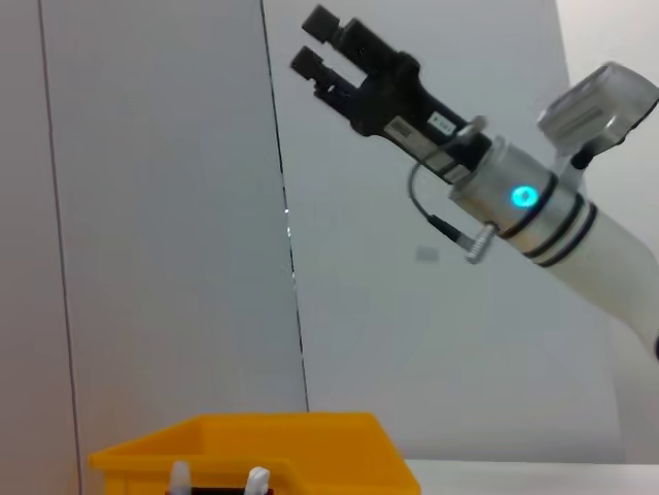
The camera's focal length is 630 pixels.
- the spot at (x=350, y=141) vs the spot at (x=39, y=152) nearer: spot at (x=39, y=152)
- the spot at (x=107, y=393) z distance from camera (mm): 575
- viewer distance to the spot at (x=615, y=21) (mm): 1019
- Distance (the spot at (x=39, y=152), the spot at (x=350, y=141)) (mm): 452
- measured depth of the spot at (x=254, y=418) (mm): 575
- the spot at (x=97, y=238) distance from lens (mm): 592
